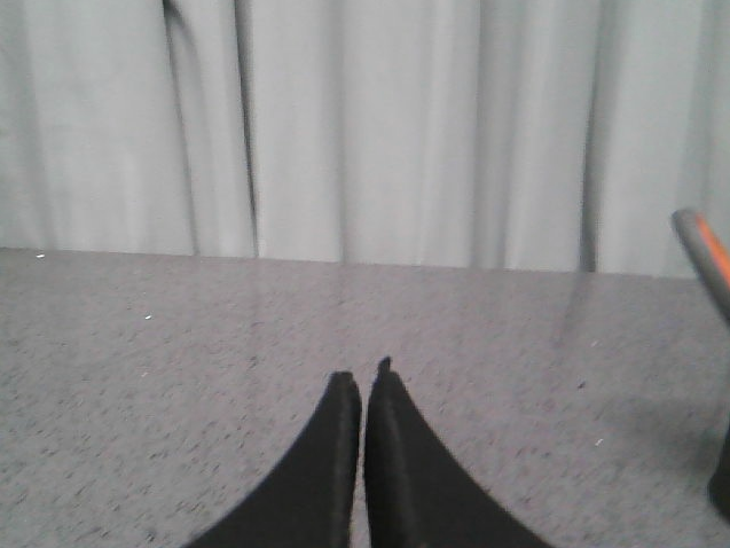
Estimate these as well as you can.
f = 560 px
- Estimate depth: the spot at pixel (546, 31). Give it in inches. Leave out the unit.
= 23.7
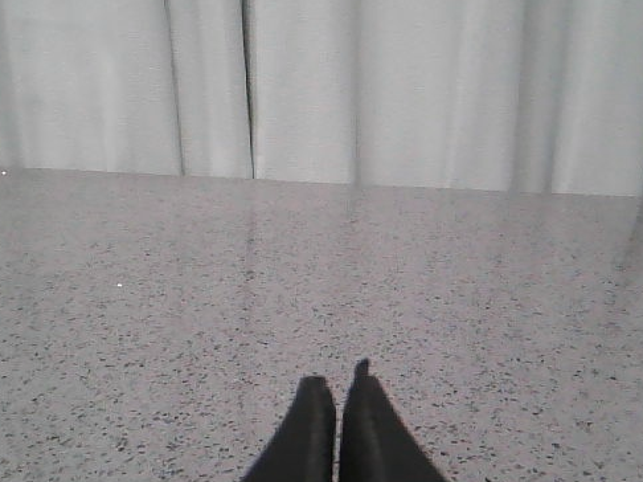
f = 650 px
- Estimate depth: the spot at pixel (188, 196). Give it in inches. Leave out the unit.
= 23.7
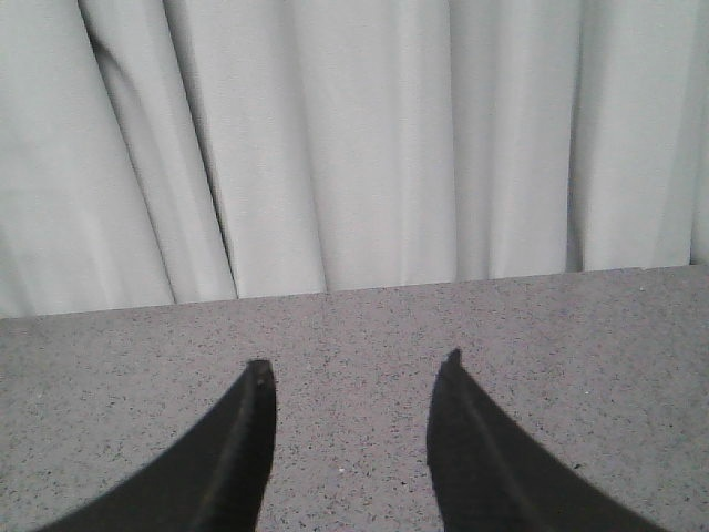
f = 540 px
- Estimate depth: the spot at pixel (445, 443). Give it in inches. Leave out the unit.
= 3.9
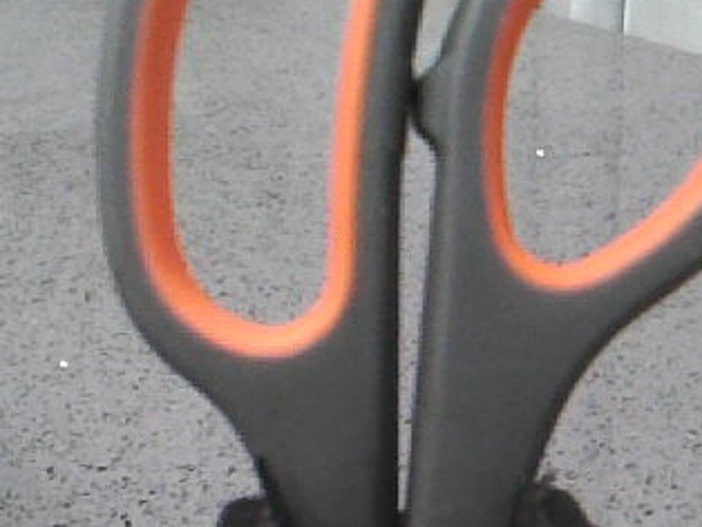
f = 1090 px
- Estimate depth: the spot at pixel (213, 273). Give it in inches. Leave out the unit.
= 16.5
